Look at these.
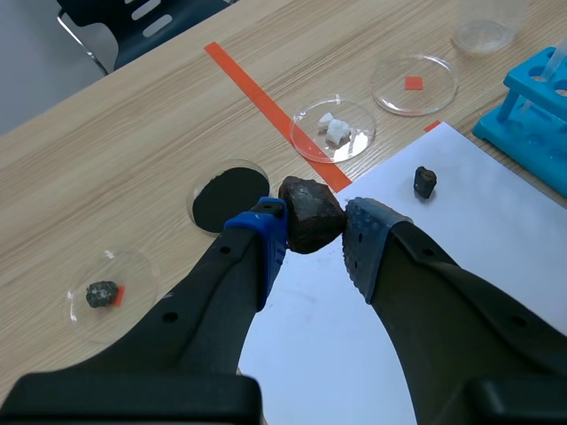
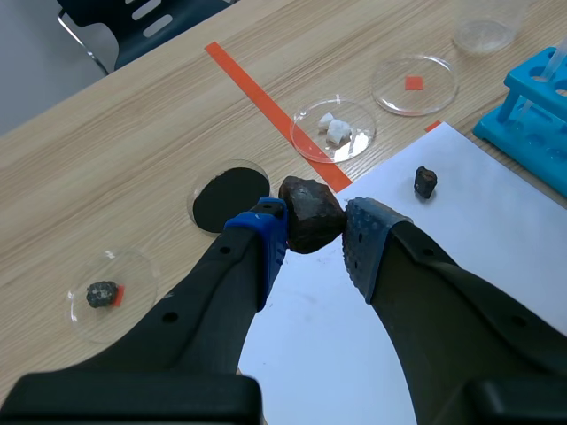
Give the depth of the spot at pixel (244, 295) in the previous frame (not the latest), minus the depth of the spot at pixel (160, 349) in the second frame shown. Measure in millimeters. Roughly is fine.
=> 38 mm
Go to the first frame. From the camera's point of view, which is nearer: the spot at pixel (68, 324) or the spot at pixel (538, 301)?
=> the spot at pixel (538, 301)
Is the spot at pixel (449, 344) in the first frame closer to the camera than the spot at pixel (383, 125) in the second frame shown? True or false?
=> true
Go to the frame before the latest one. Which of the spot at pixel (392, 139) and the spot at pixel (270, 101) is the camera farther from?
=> the spot at pixel (270, 101)
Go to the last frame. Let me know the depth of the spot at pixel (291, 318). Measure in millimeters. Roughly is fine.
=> 291 mm
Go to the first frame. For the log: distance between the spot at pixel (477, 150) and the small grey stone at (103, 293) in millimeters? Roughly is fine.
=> 379 mm
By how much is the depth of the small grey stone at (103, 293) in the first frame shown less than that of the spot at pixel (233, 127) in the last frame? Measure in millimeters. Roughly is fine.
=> 97 mm
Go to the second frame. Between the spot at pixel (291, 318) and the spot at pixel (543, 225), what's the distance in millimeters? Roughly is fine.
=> 224 mm
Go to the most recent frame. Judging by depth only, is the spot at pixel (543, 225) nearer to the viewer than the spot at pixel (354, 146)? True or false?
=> true
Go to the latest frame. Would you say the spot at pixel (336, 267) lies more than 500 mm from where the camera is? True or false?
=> false
